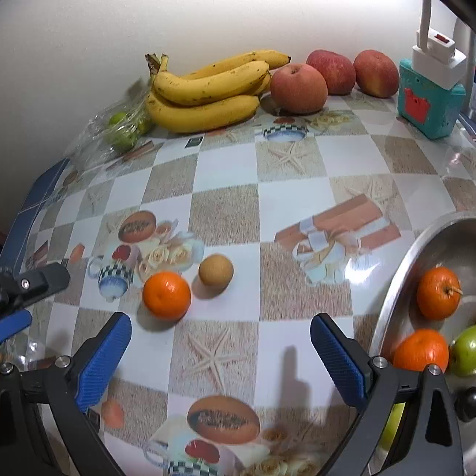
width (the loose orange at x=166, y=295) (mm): 36
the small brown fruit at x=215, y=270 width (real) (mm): 25
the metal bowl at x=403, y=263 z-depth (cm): 10.1
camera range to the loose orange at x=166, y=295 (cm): 15.0
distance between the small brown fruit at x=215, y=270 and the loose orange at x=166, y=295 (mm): 38
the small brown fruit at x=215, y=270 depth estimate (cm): 15.5
